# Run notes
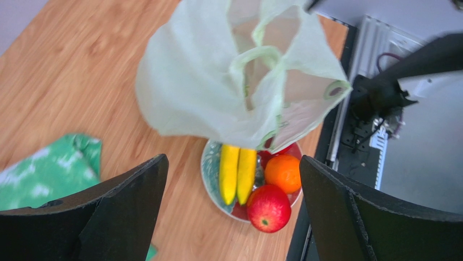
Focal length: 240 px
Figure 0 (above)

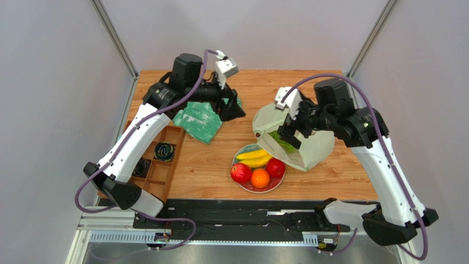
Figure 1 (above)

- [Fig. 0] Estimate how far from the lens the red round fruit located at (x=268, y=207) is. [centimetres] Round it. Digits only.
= 39
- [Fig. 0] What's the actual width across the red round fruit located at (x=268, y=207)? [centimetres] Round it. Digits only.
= 8
